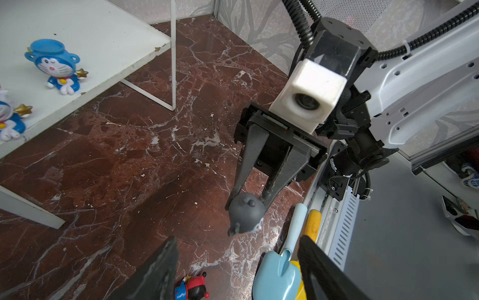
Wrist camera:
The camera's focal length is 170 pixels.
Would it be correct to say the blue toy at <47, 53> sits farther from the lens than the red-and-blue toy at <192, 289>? no
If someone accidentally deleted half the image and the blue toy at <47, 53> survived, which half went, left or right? right
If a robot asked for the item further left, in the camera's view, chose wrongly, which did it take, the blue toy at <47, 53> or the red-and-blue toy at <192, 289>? the red-and-blue toy
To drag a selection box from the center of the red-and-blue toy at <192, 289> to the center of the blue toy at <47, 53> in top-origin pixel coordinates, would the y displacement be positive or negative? negative
